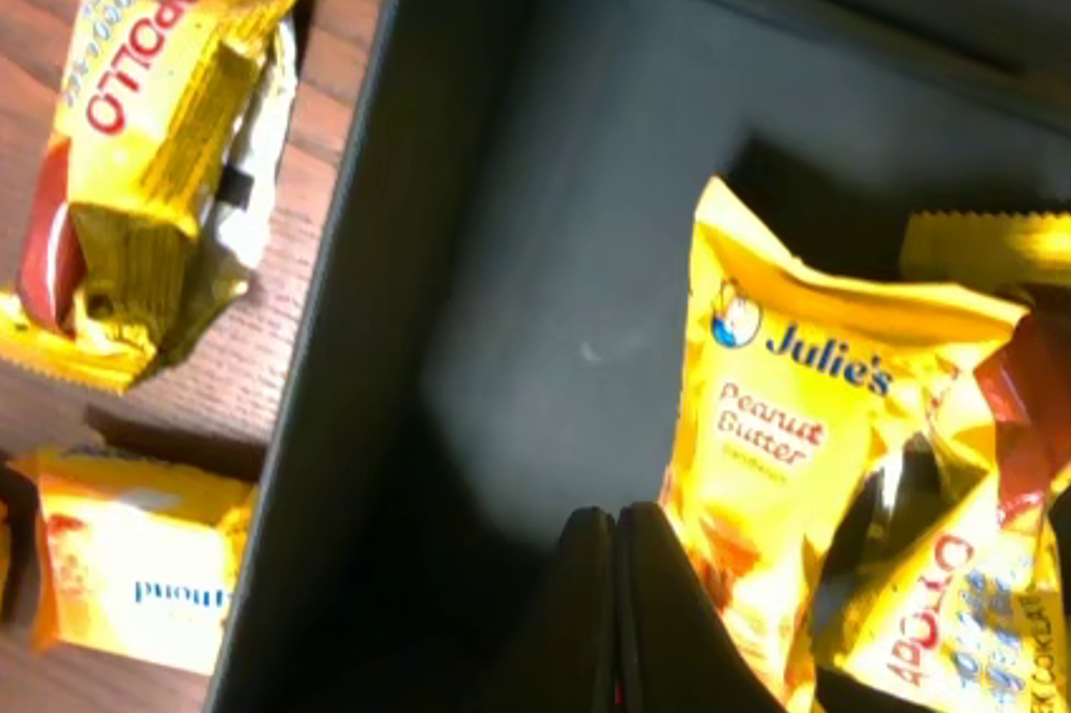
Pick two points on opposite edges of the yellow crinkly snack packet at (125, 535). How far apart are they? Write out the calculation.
True span ≈ 5.3 cm
Endpoints: (108, 651), (138, 457)
Apparent span = √((138 - 108)² + (651 - 457)²) = 196 px
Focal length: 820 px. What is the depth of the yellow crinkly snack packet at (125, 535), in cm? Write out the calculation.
Depth = focal length × true span / apparent span = 820 × 5.3 / 196 = 22.2 cm
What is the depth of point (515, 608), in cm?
21.9
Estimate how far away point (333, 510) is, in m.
0.169
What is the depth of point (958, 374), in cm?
15.0
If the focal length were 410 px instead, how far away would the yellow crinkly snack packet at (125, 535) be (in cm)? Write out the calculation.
Depth = focal length × true span / apparent span = 410 × 5.3 / 196 = 11.1 cm
